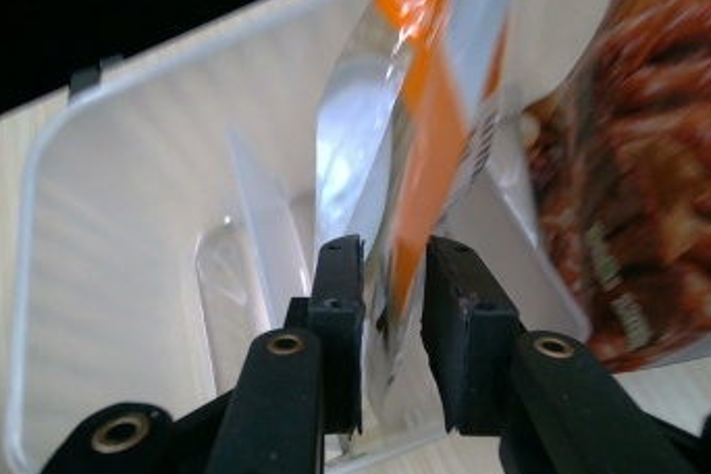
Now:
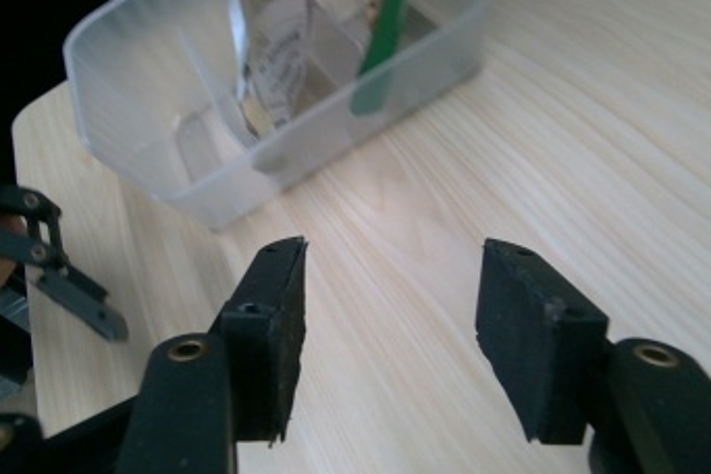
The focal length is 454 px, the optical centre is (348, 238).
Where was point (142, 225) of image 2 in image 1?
hidden
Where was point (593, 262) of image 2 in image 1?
out of view
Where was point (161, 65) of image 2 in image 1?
[189, 165]
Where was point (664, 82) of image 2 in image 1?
out of view
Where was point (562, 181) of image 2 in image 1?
out of view
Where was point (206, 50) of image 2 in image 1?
[264, 149]
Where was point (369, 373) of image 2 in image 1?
out of view
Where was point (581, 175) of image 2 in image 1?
out of view
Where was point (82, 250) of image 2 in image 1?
hidden
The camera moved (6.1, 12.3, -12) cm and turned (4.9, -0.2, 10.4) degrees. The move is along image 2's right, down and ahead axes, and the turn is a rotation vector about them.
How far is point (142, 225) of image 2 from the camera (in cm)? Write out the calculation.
Match in image 1: hidden, so can't triangulate
Depth ≈ 31.8 cm
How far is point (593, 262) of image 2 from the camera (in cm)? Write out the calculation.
Match in image 1: out of view, so can't triangulate
Depth ≈ 21.1 cm
